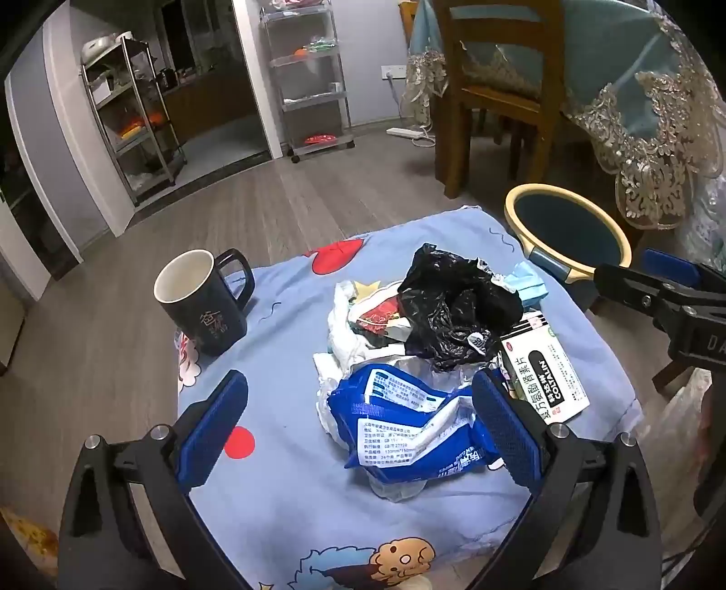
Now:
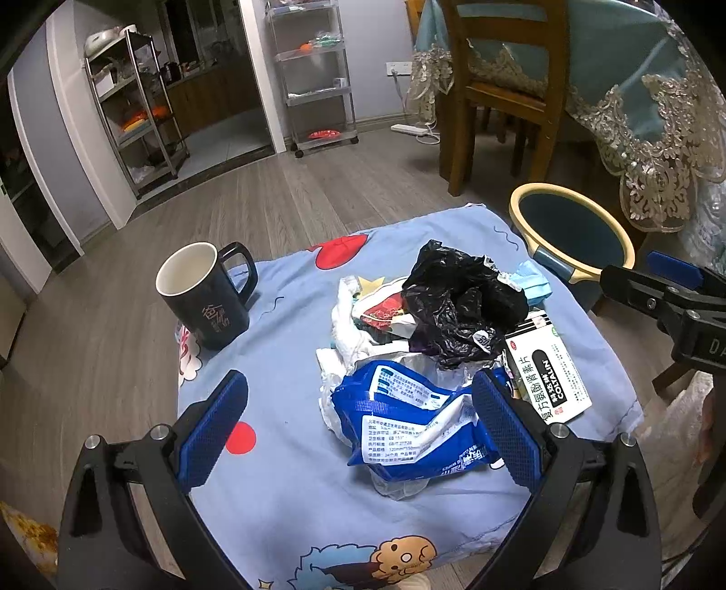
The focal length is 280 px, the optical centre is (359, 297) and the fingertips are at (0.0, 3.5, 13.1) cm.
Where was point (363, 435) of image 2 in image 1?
[359, 437]
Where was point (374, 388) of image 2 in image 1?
[369, 391]
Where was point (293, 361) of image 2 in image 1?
[291, 365]
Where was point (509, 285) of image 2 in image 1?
[503, 287]
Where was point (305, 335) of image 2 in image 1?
[302, 340]
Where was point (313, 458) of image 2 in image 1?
[311, 461]
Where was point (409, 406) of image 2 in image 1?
[405, 409]
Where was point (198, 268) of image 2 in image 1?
[196, 275]
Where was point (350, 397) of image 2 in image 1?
[346, 401]
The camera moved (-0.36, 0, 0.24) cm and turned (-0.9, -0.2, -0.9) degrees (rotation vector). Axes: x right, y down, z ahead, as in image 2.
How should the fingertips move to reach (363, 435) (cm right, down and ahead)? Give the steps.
Same point in image 1: (359, 437)
Lens distortion: small
Without the rotation = (359, 437) rotated by (0.9, 0.2, 0.9) degrees = (358, 432)
Shift in x = 358 − 363 = -5 px, too small to triangulate
Estimated depth ≈ 16.4 cm
Right of the camera ≈ 0.2 cm
Down from the camera ≈ 8.8 cm
Offset = (right, down, depth) − fingertips = (0.2, 8.8, 16.4) − (0.0, 3.5, 13.1) = (0.2, 5.3, 3.3) cm
If I closed now, would that point be between the fingertips? no
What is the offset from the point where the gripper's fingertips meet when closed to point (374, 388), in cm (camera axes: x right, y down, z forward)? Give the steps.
Same point in image 1: (369, 391)
Lens distortion: small
Without the rotation = (369, 391) rotated by (0.9, 0.2, 0.9) degrees = (368, 386)
Shift in x = 368 − 374 = -6 px, too small to triangulate
Estimated depth ≈ 18.1 cm
Right of the camera ≈ 1.0 cm
Down from the camera ≈ 6.1 cm
Offset = (right, down, depth) − fingertips = (1.0, 6.1, 18.1) − (0.0, 3.5, 13.1) = (1.0, 2.6, 5.0) cm
If I closed now, would that point be between the fingertips? no
